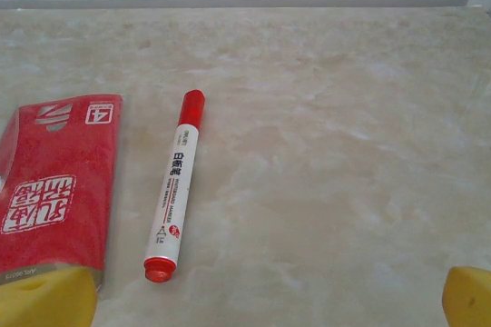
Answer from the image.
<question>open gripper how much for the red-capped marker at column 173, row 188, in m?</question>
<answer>0.016 m.</answer>
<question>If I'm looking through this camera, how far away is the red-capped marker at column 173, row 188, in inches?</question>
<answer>8.2 in.</answer>
